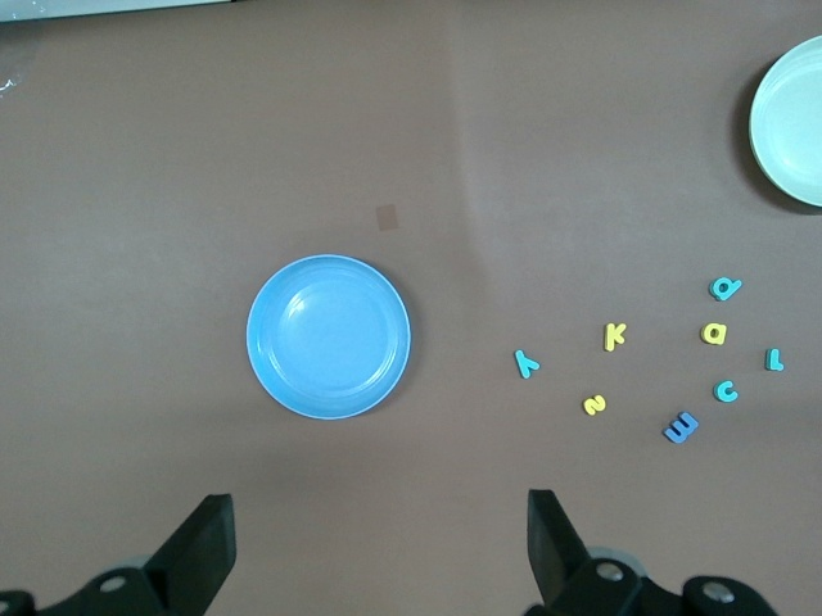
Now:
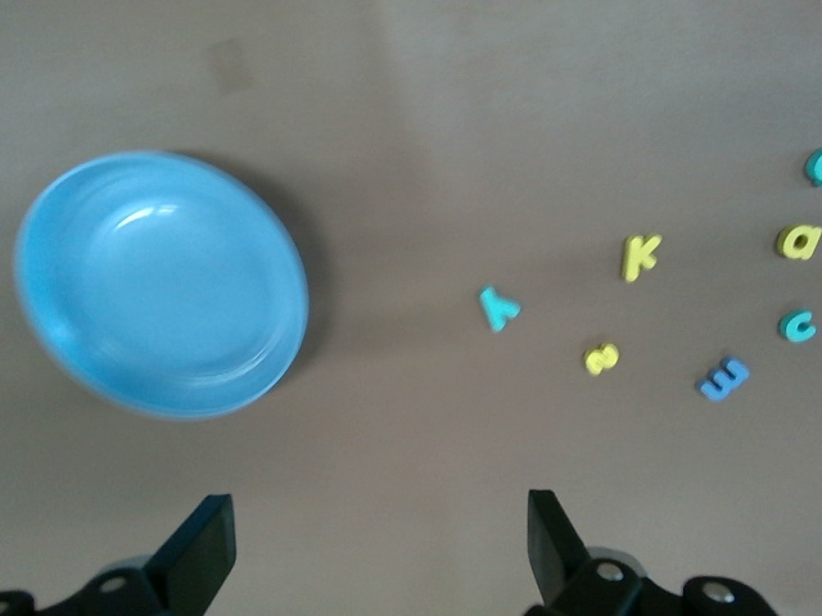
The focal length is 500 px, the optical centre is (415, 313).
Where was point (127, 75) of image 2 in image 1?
[332, 218]
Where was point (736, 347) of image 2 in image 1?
[686, 404]
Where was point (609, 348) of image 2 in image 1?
[599, 397]
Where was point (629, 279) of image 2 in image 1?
[609, 350]
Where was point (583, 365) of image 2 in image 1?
[582, 407]
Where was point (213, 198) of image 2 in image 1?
[365, 283]
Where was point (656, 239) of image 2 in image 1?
[623, 325]
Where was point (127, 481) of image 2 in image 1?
[262, 475]
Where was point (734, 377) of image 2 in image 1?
[688, 426]
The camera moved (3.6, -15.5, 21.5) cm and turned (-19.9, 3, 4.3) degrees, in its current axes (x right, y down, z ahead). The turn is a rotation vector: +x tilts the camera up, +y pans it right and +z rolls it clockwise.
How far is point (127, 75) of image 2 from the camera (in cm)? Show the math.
Match in image 1: (332, 218)
Lens distortion: small
Without the rotation = (332, 218) rotated by (19.9, -3, -4.3) degrees = (276, 23)
Parallax in x = 276 - 127 = 149 px
Pixels from centre = 276 - 415 = -139 px
Depth = (focal length × move right - pixels from centre × move ahead) / parallax = (500 × 3.6 - (-139) × 21.5) / 149 = (1800 - (-2988.5)) / 149 = 4788.5 / 149 = 32.1 cm
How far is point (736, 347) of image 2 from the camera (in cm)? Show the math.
Match in image 1: (686, 404)
Lens distortion: small
Without the rotation = (686, 404) rotated by (19.9, -3, -4.3) degrees = (653, 209)
Parallax in y = 209 - 347 = -138 px
Pixels from centre = 209 - 313 = -104 px
Depth = (focal length × move down - pixels from centre × move ahead) / parallax = (500 × (-15.5) - (-104) × 21.5) / (-138) = (-7750 - (-2236)) / (-138) = -5514 / (-138) = 40.0 cm
